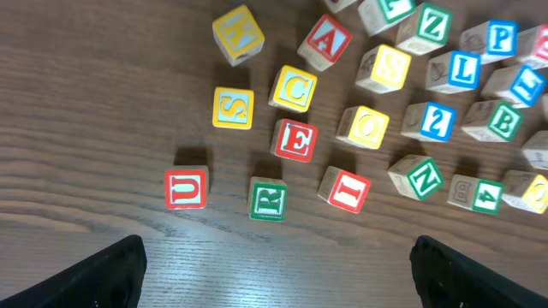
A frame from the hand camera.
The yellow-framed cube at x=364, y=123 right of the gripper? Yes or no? Yes.
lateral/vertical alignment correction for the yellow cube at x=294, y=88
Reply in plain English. Shift 15 mm to the right and 22 mm up.
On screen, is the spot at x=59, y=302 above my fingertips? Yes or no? No.
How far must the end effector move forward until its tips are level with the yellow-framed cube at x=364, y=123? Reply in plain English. 148 mm along the approach axis.
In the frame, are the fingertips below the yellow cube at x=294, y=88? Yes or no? Yes.
